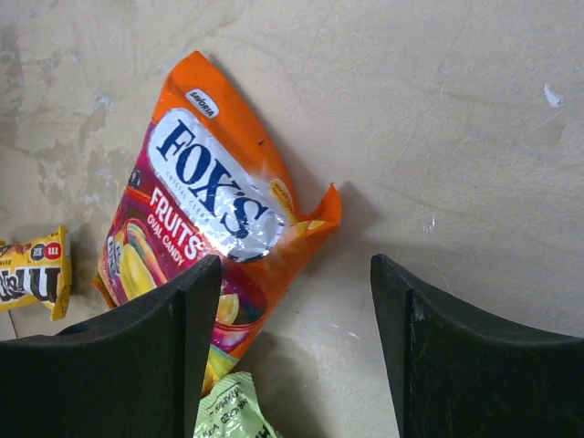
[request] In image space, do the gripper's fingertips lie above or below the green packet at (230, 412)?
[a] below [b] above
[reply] [b] above
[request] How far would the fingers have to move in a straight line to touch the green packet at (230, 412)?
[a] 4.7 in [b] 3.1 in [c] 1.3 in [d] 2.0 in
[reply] [b] 3.1 in
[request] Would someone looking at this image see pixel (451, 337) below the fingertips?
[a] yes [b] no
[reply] [a] yes
